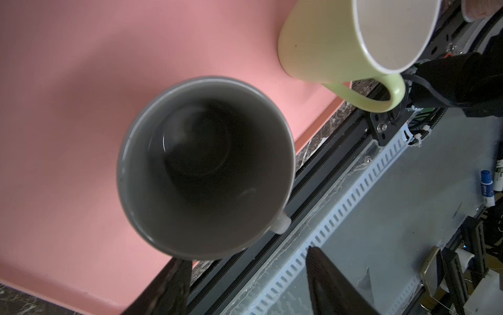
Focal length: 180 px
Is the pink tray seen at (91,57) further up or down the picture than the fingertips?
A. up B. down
A.
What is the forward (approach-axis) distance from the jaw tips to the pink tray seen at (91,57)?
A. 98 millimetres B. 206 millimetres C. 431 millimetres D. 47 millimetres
A.
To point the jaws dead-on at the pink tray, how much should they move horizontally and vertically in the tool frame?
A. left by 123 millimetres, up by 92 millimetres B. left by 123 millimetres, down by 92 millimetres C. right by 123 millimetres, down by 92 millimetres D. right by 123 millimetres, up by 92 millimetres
A.
